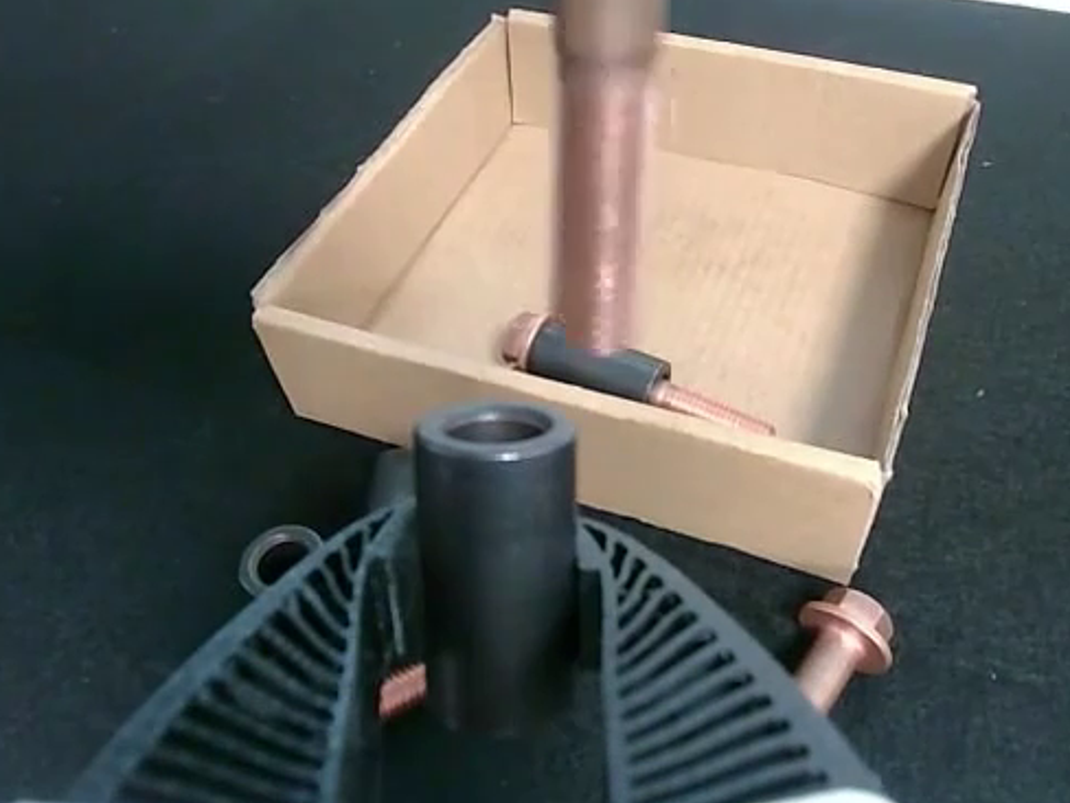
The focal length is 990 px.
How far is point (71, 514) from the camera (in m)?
0.263
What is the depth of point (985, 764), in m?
0.202
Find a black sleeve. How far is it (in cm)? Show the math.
Position in the image: (494, 593)
Edge pixels: (492, 405), (503, 732)
Apparent span = sqrt((503 - 492)^2 + (732 - 405)^2) = 327 px
Physical span ≈ 3.9 cm
Depth = focal length * physical span / apparent span = 990 * 3.9 / 327 = 11.8 cm
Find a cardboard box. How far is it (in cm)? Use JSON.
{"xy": [380, 385], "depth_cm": 24.0}
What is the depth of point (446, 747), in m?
0.215
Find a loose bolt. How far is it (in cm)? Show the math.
Position in the image: (838, 639)
Edge pixels: (809, 602), (860, 673)
Apparent span = sqrt((860 - 809)^2 + (673 - 602)^2) = 87 px
Physical span ≈ 1.8 cm
Depth = focal length * physical span / apparent span = 990 * 1.8 / 87 = 20.5 cm
